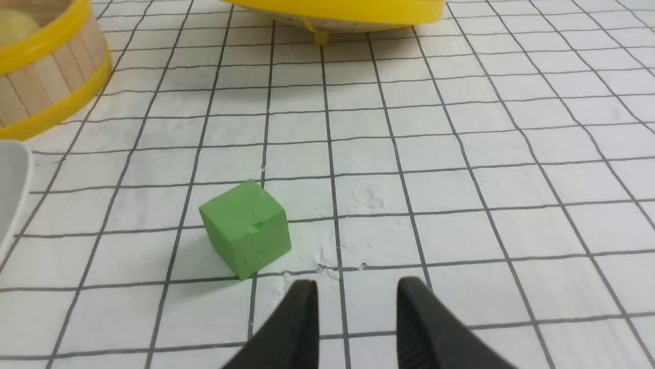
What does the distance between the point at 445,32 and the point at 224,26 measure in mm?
235

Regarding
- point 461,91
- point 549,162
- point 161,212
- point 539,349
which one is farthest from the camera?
point 461,91

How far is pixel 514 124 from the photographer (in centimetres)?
36.6

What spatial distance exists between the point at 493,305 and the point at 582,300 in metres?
0.048

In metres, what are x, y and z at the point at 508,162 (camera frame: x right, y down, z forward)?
(0.123, -0.022, 0.334)

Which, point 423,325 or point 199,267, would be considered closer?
point 423,325

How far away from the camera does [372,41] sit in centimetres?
47.2

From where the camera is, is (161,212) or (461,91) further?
(461,91)

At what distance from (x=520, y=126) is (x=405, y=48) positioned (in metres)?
0.154

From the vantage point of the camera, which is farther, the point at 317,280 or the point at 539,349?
the point at 317,280

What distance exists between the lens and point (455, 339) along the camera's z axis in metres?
0.086

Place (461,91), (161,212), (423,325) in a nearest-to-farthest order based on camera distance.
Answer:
(423,325) → (161,212) → (461,91)

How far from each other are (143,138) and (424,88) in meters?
0.236

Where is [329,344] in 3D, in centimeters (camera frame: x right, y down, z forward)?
(-0.4, 7.6, 23.5)

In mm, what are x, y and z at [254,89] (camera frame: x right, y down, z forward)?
(-73, -92, 411)

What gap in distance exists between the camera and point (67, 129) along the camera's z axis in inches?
14.52

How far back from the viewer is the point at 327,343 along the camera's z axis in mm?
235

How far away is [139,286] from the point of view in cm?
26.2

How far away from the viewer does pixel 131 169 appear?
0.334 m

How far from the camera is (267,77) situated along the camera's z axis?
1.396ft

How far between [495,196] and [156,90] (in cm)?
29.7

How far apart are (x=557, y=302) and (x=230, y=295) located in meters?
0.176

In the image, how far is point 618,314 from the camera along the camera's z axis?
24.3 centimetres
